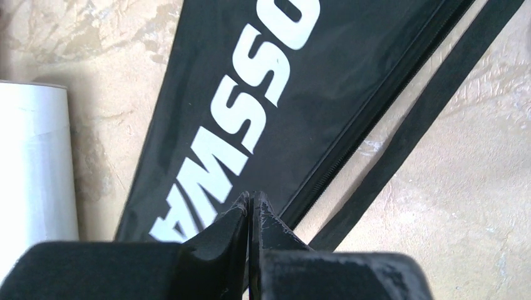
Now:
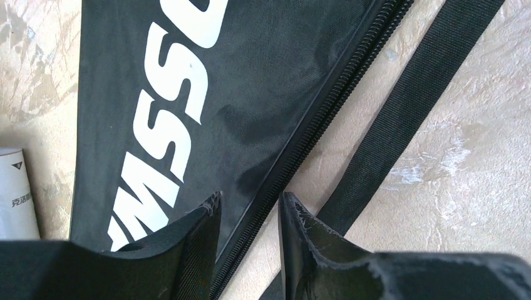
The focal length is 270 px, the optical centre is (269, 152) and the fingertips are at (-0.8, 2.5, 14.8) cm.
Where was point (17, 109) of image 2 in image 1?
[48, 50]
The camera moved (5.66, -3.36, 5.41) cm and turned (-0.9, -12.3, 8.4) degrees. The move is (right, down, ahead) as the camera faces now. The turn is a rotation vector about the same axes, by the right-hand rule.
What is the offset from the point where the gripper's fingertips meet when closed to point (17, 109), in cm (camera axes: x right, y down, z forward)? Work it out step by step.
Match in image 1: (48, 50)
Lens distortion: small
Corrected for the turn = (48, 50) rotated by (0.9, 12.3, -8.4) degrees = (120, 85)
Parallax in x = 120 - 17 = 103 px
Pixels from centre = 120 - 269 = -149 px
Depth = (focal length * move right - pixels from centre * move ahead) / parallax = (270 * 5.66 - (-149) * 5.41) / 103 = (1528.2 - (-806.09)) / 103 = 2334.29 / 103 = 22.7 cm
Right of the camera ≈ -21.5 cm
Down from the camera ≈ -3.7 cm
From the fingertips = (right, down, depth) - fingertips = (-21.5, -3.7, 22.7) - (-0.8, 2.5, 14.8) = (-20.7, -6.2, 7.9) cm
If I closed now, would that point be between the fingertips? no
